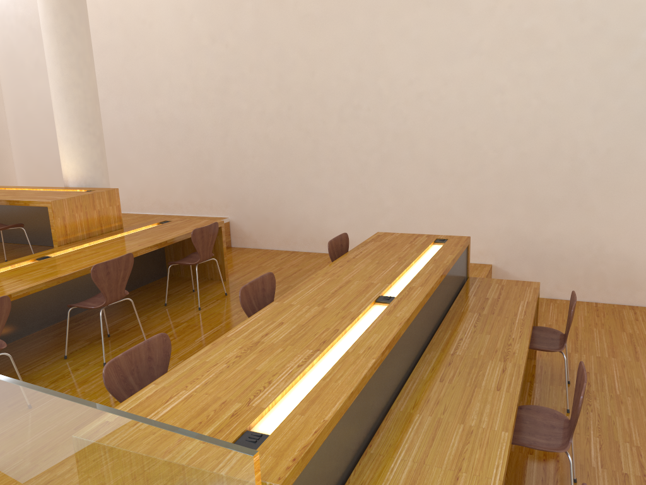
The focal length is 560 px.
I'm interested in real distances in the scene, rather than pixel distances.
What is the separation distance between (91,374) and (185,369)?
1.70 metres

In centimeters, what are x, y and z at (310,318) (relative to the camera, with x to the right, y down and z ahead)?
(-6, 38, 277)

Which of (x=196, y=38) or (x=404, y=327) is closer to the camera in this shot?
(x=404, y=327)

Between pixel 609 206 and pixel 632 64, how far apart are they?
126 cm

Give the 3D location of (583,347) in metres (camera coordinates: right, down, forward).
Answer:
(2.07, 0.84, 4.45)

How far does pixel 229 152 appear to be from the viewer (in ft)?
22.0

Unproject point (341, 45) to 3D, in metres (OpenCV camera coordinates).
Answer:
(0.20, -2.07, 5.87)

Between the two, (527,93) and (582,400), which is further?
(527,93)

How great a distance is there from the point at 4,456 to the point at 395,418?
1508 millimetres

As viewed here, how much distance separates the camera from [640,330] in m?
4.73

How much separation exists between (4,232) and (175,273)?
1.92 m

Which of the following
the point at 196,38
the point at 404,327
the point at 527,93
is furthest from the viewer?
the point at 196,38

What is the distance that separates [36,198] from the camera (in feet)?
15.5

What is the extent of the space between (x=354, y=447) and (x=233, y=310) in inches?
108

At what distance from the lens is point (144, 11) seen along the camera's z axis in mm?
6751

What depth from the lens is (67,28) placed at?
5169 millimetres

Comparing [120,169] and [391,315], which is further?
[120,169]

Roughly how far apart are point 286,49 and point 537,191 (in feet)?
9.99

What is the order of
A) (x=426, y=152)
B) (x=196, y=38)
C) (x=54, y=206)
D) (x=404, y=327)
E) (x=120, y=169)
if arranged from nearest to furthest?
(x=404, y=327)
(x=54, y=206)
(x=426, y=152)
(x=196, y=38)
(x=120, y=169)

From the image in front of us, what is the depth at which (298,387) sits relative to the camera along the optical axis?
83.8 inches

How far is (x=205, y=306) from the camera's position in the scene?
4844mm

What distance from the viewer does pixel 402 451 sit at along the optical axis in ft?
7.18

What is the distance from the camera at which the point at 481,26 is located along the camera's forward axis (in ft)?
17.4
